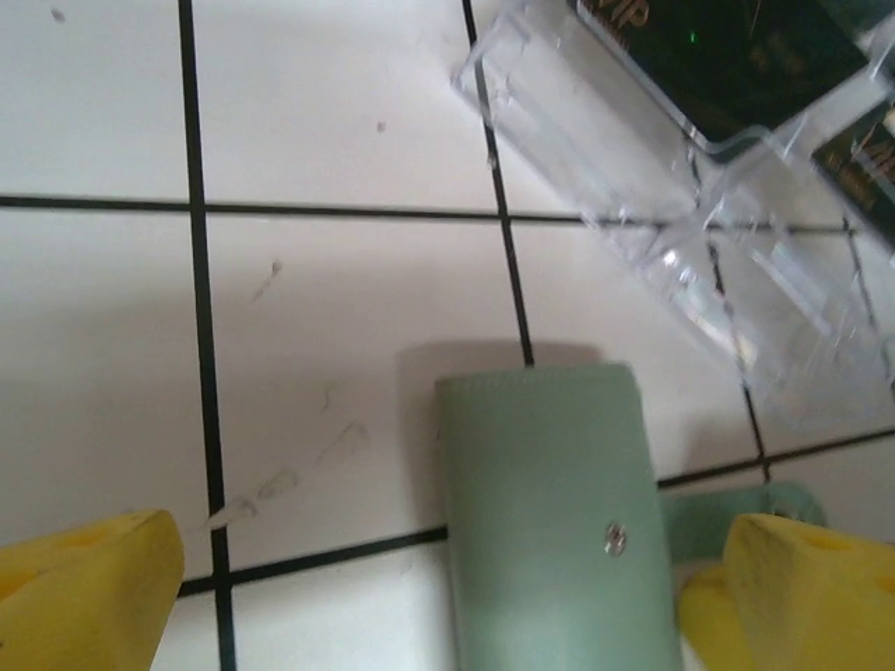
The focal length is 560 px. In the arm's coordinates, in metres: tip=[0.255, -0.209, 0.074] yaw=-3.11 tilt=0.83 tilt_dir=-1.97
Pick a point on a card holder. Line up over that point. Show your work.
Card holder: at (553, 503)
Going straight down, the gripper lands at: (352, 521)
Gap right in the picture ≈ 0.052 m
Gap up in the picture ≈ 0.004 m
Picture right, in the arm's axes = (cos(yaw), sin(yaw)) = (cos(-3.11), sin(-3.11)) = (-1.000, -0.032)
Picture up, in the arm's axes = (-sin(yaw), cos(yaw)) = (0.032, -1.000)
Move = gap right × picture right + gap up × picture up = 0.052 × (-1.000, -0.032) + 0.004 × (0.032, -1.000) = (-0.052, -0.006) m
New position = tip + move = (0.255, -0.209) + (-0.052, -0.006) = (0.203, -0.215) m
Distance to move = √((-0.052)² + (-0.006)²) = 0.052 m
Lined up before the move (within 0.02 m)? 0.052 ≥ 0.02, so no
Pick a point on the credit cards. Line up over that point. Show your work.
Credit cards: at (727, 56)
Going straight down, the gripper lands at: (352, 521)
Gap right in the picture ≈ 0.105 m
Gap up in the picture ≈ 0.146 m
Picture right, in the arm's axes = (cos(yaw), sin(yaw)) = (cos(-3.11), sin(-3.11)) = (-1.000, -0.032)
Picture up, in the arm's axes = (-sin(yaw), cos(yaw)) = (0.032, -1.000)
Move = gap right × picture right + gap up × picture up = 0.105 × (-1.000, -0.032) + 0.146 × (0.032, -1.000) = (-0.100, -0.149) m
New position = tip + move = (0.255, -0.209) + (-0.100, -0.149) = (0.155, -0.358) m
Distance to move = √((-0.100)² + (-0.149)²) = 0.179 m
Lined up before the move (within 0.02 m)? 0.179 ≥ 0.02, so no
